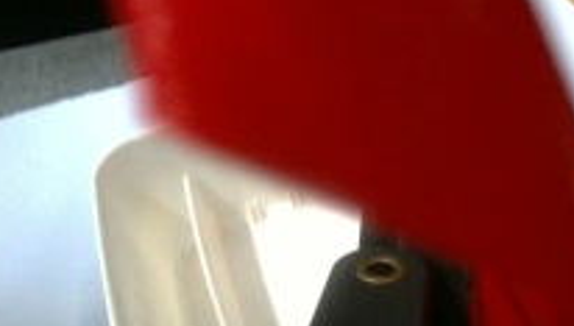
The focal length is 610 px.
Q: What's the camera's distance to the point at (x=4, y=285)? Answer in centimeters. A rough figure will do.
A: 39 cm
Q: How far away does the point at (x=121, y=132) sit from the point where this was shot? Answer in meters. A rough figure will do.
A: 0.46 m
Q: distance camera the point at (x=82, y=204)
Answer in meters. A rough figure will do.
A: 0.42 m
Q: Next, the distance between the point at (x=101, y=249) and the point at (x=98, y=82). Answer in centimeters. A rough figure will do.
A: 129 cm
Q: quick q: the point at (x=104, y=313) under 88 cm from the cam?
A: yes
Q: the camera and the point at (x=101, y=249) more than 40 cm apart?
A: no
